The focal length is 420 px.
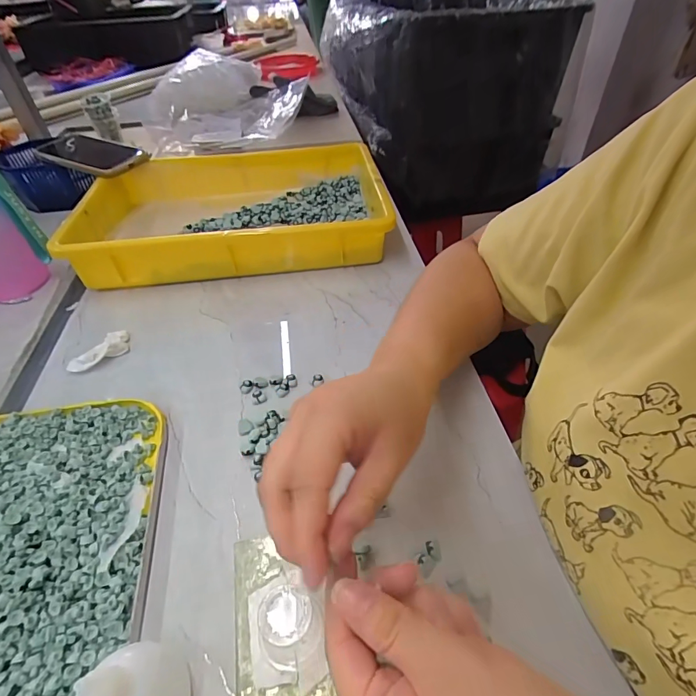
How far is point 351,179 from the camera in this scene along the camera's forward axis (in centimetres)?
63.2

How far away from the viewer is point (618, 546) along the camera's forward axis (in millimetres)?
227

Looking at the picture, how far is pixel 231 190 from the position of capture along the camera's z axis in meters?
0.632

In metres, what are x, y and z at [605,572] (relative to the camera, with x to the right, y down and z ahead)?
(0.141, 0.123, 0.227)

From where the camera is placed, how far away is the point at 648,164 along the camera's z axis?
8.83 inches

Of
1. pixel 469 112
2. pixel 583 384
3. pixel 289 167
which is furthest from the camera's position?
pixel 469 112

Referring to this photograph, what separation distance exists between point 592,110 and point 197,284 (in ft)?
8.026

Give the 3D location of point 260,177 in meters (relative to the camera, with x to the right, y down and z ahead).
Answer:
(-0.131, -0.254, 0.620)

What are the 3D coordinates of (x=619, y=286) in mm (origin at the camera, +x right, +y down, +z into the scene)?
(158, -36, 242)

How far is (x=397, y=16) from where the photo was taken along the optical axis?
80.0 centimetres

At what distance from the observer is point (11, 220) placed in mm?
444

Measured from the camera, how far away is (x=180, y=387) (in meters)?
0.375

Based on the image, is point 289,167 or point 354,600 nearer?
point 354,600

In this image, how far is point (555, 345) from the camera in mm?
292

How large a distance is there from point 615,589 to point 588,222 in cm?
20.9

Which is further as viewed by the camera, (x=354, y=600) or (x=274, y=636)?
(x=274, y=636)

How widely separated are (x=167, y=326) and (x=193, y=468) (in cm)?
17.9

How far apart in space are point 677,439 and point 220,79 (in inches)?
41.34

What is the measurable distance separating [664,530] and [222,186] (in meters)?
0.638

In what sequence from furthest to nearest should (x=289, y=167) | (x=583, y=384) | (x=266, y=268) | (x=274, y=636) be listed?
1. (x=289, y=167)
2. (x=266, y=268)
3. (x=583, y=384)
4. (x=274, y=636)

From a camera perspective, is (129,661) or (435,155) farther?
(435,155)

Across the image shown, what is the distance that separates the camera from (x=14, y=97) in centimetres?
77.4

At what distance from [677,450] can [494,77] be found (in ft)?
3.047
